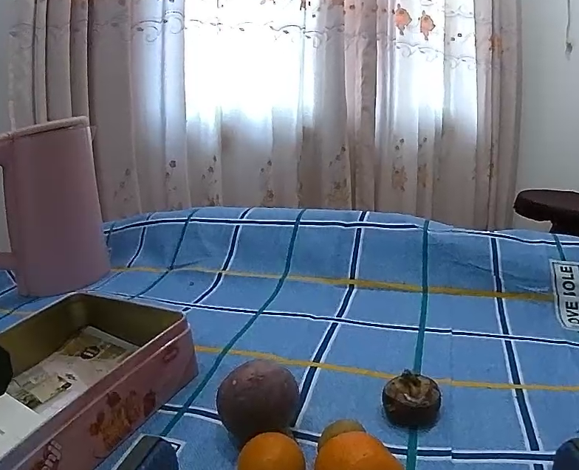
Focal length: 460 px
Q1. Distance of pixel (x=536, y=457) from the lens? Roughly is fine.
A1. It's about 21 cm away.

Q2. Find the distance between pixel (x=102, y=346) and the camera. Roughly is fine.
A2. It's 38 cm away.

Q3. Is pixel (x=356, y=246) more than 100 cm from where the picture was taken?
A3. No.

